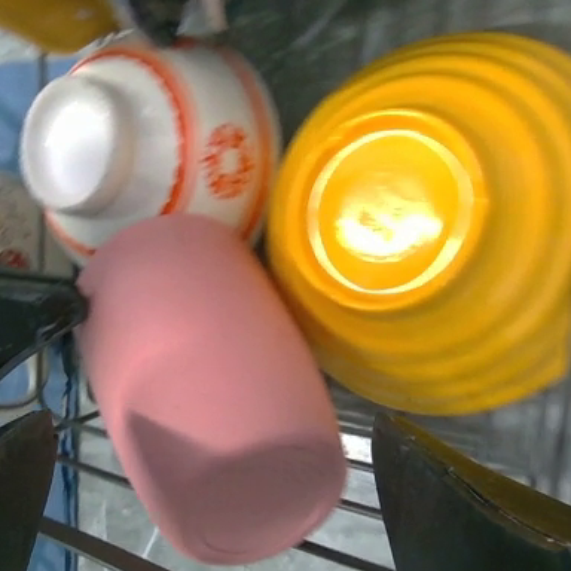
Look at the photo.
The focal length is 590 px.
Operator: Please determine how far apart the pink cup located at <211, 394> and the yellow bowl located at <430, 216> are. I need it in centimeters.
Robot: About 7.5 cm, straight-line.
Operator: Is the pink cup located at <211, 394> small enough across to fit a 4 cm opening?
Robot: nope
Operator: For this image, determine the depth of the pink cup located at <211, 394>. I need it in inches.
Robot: Around 6.2 in.
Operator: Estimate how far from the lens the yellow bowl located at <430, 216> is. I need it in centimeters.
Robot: About 15.5 cm.
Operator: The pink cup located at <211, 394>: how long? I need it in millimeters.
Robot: It measures roughly 118 mm.
